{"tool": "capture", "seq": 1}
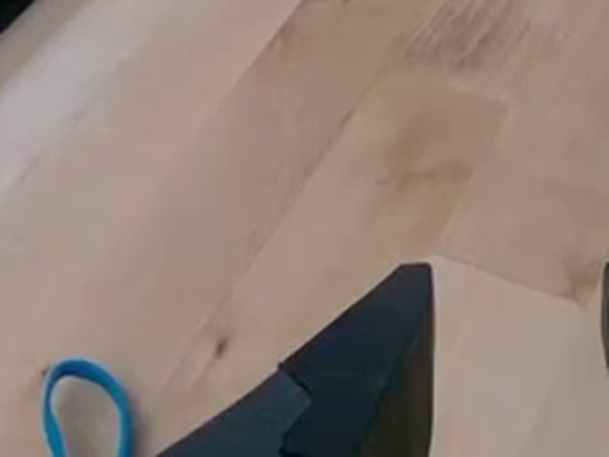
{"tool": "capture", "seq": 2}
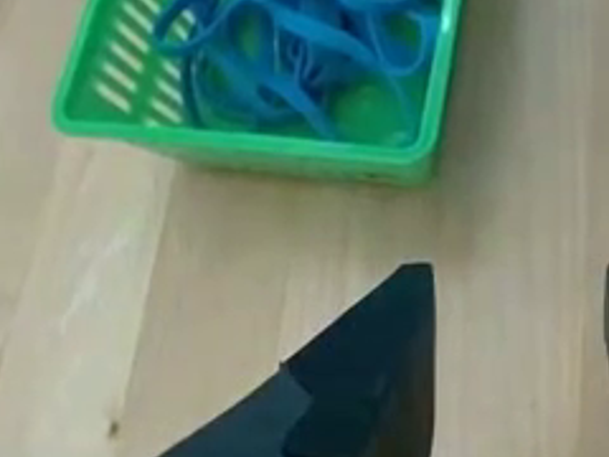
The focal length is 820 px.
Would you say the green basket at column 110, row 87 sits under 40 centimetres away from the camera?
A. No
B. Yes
B.
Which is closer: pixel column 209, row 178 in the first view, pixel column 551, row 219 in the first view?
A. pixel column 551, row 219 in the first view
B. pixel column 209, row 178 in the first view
A.
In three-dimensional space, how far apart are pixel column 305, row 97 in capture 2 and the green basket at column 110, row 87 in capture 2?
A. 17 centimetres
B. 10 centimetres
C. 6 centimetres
C.
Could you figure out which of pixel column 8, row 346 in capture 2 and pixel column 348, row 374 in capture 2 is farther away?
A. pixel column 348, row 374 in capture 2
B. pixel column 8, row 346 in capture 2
B.
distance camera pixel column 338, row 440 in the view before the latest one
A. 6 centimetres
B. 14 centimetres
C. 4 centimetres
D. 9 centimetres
A.
